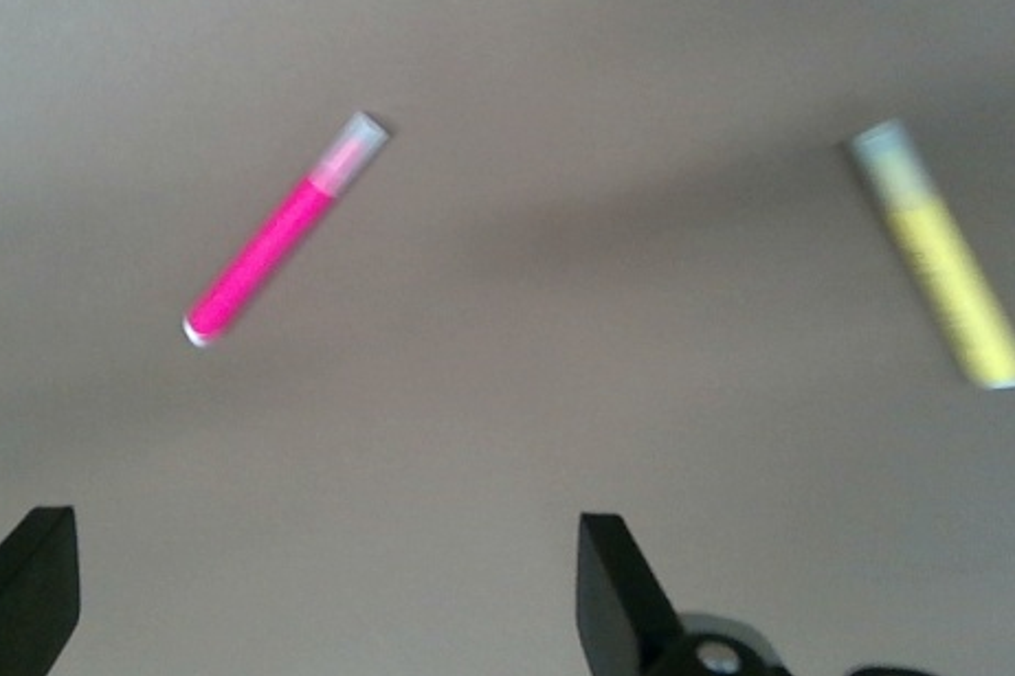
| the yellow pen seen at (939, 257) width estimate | 25 mm. |
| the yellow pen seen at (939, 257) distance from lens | 357 mm. |
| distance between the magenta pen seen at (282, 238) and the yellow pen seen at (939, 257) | 281 mm. |
